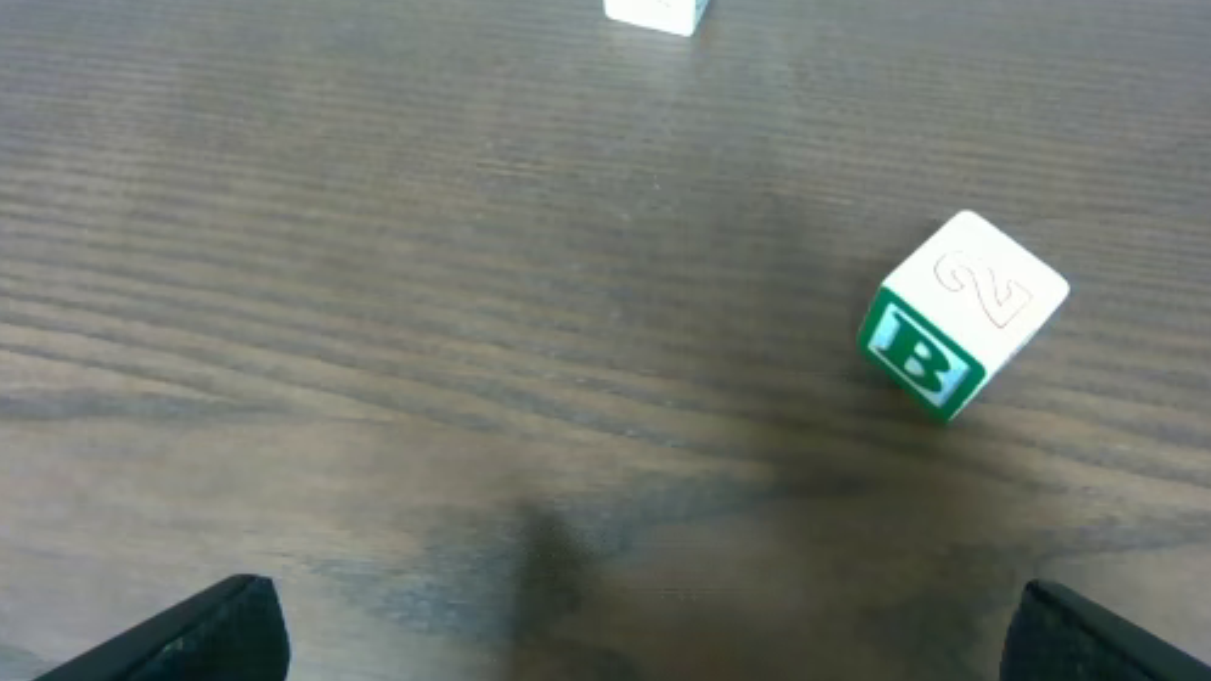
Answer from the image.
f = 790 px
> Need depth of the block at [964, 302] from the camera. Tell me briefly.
The camera is separated from the block at [964, 302] by 171 mm.
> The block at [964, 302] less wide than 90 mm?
yes
